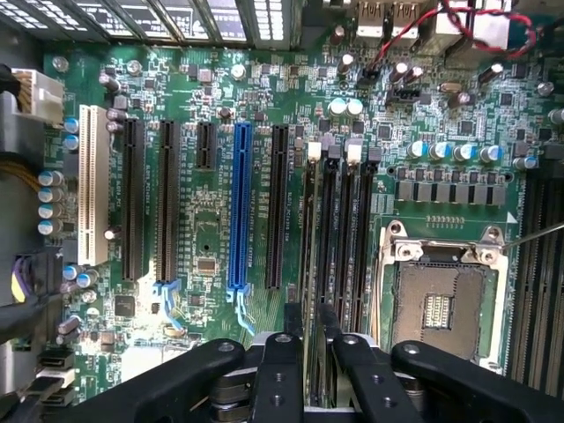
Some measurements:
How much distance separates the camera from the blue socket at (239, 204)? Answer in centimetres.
19.0 centimetres
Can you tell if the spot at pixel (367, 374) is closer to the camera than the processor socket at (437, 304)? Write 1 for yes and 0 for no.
1
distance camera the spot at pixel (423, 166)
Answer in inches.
7.6 inches
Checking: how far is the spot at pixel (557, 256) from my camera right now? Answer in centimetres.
19.5 centimetres
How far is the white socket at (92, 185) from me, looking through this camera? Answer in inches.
7.2 inches
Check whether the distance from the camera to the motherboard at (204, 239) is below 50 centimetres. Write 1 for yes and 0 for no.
1
